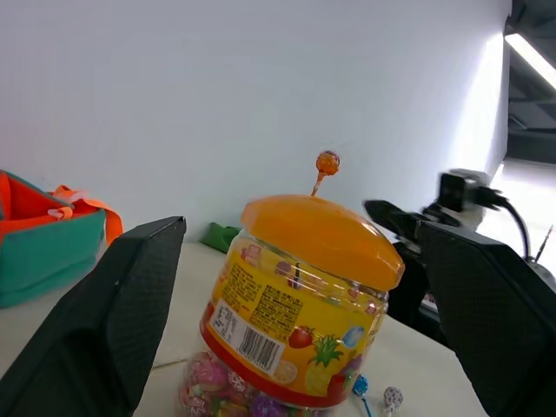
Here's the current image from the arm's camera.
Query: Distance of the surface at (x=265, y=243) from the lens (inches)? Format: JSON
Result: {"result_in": 8.3}
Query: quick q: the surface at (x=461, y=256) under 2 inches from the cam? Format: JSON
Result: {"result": false}
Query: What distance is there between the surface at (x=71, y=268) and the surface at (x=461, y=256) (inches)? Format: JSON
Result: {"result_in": 19.5}
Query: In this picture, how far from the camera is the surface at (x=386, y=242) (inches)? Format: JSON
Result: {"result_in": 8.4}
